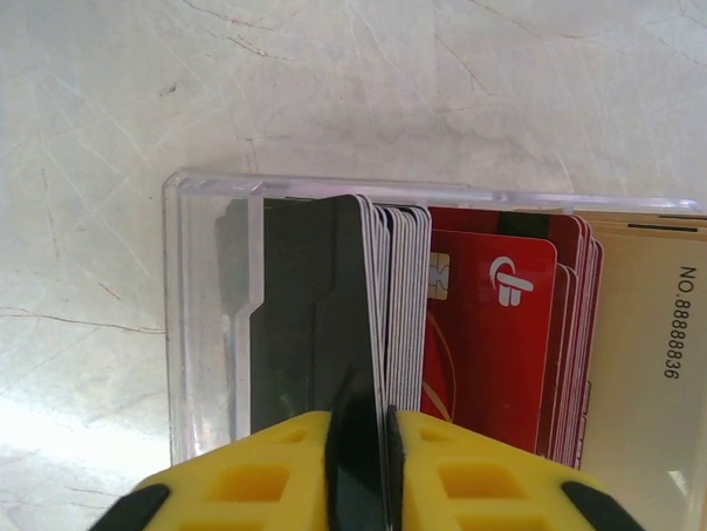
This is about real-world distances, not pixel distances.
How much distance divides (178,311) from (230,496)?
71 millimetres

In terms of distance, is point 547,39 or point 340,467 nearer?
point 340,467

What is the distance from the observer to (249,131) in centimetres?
12.9

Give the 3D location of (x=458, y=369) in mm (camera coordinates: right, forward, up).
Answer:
(24, 107, -24)

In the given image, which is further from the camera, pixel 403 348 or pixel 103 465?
pixel 103 465

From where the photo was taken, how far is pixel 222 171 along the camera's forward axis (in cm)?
12.8

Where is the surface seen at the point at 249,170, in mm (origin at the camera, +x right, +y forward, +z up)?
(-29, 131, 27)

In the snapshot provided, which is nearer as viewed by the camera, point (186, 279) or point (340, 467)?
point (340, 467)

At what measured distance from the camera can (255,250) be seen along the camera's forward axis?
0.436 ft

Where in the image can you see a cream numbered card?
[677,367]

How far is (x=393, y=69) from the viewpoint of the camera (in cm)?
14.0

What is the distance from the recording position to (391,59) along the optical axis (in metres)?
0.139

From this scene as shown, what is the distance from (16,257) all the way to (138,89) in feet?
0.172

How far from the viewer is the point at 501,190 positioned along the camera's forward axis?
16.1 cm

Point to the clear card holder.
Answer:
(208,307)

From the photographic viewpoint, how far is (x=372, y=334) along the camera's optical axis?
0.277 feet

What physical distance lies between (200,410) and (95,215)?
6.3 cm

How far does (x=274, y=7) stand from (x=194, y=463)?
0.115 m

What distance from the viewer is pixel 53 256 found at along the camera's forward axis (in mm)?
117
